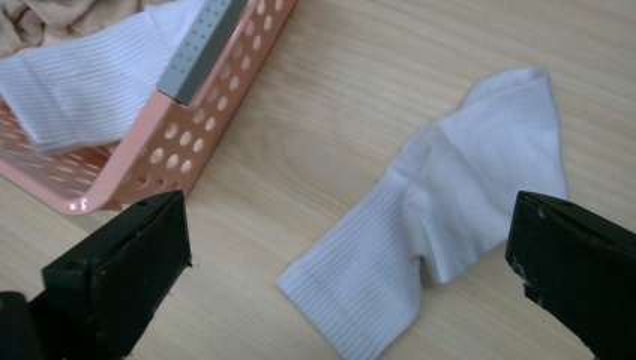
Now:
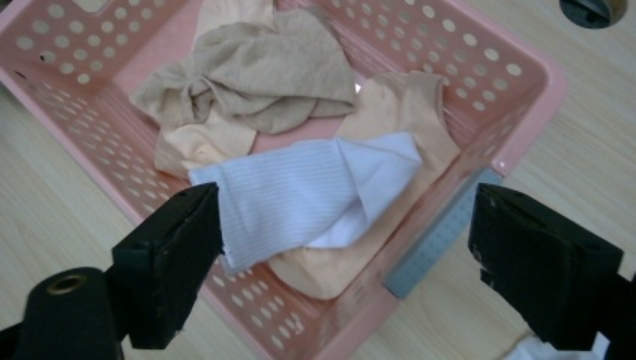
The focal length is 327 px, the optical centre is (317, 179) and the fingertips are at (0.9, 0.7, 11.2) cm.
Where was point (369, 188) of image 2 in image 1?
[179, 37]
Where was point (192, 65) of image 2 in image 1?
out of view
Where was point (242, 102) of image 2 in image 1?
[62, 8]
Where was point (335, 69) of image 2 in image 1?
out of view
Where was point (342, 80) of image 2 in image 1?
out of view
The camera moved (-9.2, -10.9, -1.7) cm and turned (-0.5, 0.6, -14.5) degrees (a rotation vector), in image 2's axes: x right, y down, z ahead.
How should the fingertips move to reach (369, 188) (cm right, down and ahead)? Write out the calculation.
Match in image 1: (179, 37)
Lens distortion: small
With the camera's turn undone = (179, 37) rotated by (0.5, -0.6, 14.5) degrees = (215, 2)
Disparity in y = 2 − 188 = -186 px
Pixels from centre = 2 − 179 = -177 px
Depth = (focal length × move down − pixels from centre × move ahead) ÷ disparity = (327 × (-10.9) − (-177) × (-1.7)) ÷ (-186) = (-3564.3 − 300.9) ÷ (-186) = -3865.2 ÷ (-186) = 20.8 cm
Right of the camera = (x − centre x) × depth ÷ focal length = (369 − 317) × 20.8 ÷ 327 = 3.3 cm
Down from the camera = (y − centre y) × depth ÷ focal length = (188 − 179) × 20.8 ÷ 327 = 0.6 cm
Offset = (right, down, depth) − fingertips = (3.3, 0.6, 20.8) − (0.9, 0.7, 11.2) = (2.4, -0.1, 9.6) cm
Is that point where the fingertips would close? no
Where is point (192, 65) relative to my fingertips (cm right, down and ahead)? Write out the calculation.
Match in image 1: out of view, so can't triangulate
Depth ≈ 27.0 cm
Right of the camera = (x − centre x) × depth ÷ focal length = (192 − 317) × 27.0 ÷ 327 = -10.3 cm
Down from the camera = (y − centre y) × depth ÷ focal length = (65 − 179) × 27.0 ÷ 327 = -9.4 cm
Offset = (right, down, depth) − fingertips = (-10.3, -9.4, 27.0) − (0.9, 0.7, 11.2) = (-11.2, -10.1, 15.8) cm
Is that point where the fingertips would close? no
